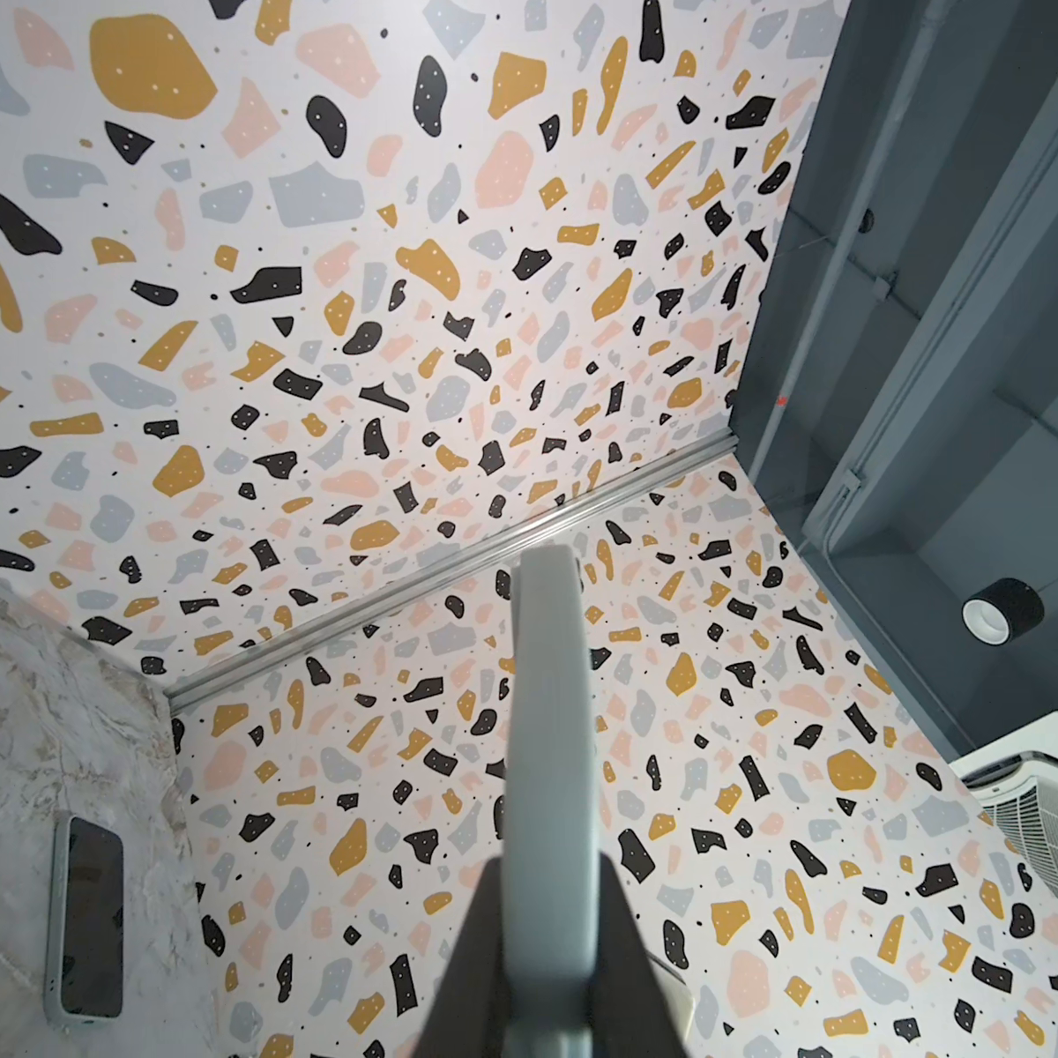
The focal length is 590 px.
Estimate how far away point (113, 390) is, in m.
0.505
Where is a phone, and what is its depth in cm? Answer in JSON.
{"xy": [85, 920], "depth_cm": 48.3}
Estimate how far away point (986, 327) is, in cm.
209.4
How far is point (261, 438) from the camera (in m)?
0.608
